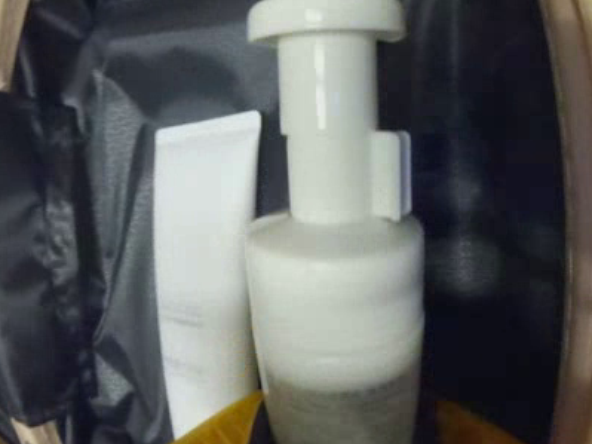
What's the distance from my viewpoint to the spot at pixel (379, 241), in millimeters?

About 94 mm.

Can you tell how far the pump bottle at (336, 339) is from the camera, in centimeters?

About 9.6 cm.

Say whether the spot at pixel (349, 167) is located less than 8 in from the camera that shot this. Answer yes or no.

Yes.

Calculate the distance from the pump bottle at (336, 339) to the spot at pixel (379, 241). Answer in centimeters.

About 2.4 cm.

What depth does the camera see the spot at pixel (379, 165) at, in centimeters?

About 9.5 cm.

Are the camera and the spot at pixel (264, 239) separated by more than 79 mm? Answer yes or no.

Yes.

